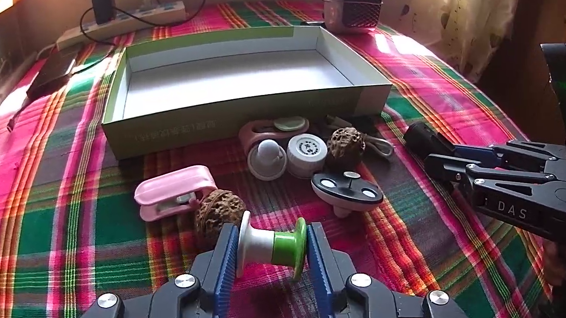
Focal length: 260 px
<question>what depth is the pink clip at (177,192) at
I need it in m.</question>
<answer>0.137 m</answer>
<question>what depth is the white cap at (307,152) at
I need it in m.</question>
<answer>0.171 m</answer>
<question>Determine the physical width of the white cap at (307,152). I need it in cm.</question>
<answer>2.5 cm</answer>
